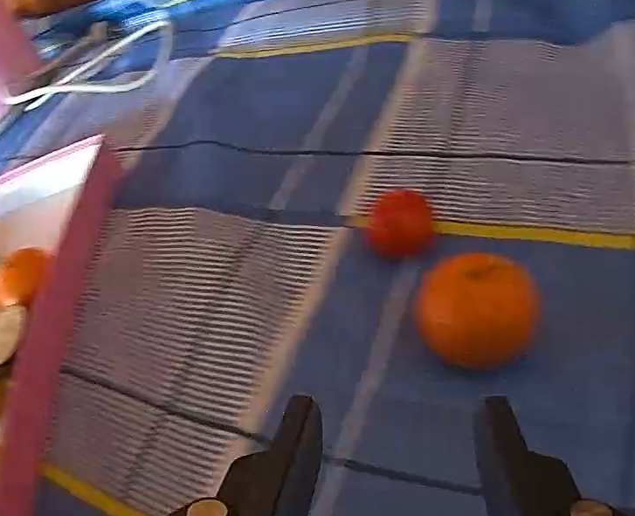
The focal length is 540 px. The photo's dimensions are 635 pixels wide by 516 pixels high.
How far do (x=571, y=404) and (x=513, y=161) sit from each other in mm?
126

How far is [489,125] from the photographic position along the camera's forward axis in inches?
10.24

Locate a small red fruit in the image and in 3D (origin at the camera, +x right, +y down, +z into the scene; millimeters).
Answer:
[401,223], at (33, -14, 214)

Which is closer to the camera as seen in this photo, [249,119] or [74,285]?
[74,285]

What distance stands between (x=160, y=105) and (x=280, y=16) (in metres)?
0.123

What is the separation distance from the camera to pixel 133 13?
0.562 m

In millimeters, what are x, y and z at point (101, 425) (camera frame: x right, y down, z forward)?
(-97, 72, 215)

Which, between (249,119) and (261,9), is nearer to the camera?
(249,119)

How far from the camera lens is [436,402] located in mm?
176

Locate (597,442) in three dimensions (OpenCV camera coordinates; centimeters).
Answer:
(8.7, 5.9, 14.6)

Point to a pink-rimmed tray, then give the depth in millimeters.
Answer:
(60, 287), 256 millimeters

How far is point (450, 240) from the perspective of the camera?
22.2 cm

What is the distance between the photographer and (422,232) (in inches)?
8.40

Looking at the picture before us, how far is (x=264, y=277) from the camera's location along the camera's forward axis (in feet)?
0.792

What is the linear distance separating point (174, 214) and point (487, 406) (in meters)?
0.228

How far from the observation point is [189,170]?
316 millimetres

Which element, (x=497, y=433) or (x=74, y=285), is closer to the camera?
(x=497, y=433)

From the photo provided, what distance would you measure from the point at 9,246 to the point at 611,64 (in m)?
0.401

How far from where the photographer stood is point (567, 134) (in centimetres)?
23.8
